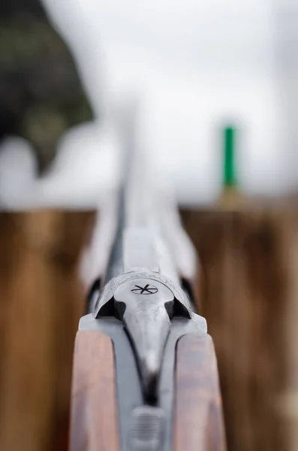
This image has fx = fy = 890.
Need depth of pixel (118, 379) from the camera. 26.9 centimetres
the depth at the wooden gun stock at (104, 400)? 26.8 centimetres
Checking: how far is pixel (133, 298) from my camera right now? 28.7 centimetres
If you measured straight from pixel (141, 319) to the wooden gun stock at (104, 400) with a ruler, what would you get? 2.8 centimetres
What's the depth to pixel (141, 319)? 27.9 centimetres
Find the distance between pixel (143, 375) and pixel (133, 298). 3.2 centimetres
